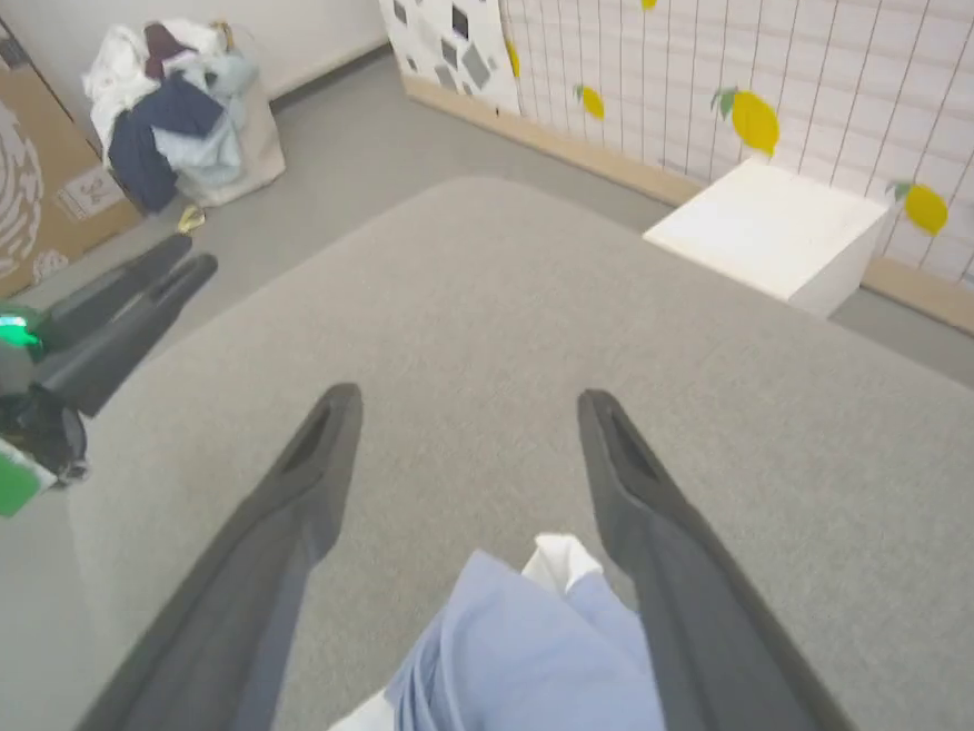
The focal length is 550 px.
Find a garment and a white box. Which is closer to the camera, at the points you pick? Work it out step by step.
Garment: at (526, 671), depth ≈ 22.5 cm
White box: at (774, 228), depth ≈ 75.2 cm
Compare the depths: 22.5 < 75.2
Answer: garment
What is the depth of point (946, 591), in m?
0.242
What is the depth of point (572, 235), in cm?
49.8
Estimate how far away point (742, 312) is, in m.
0.393
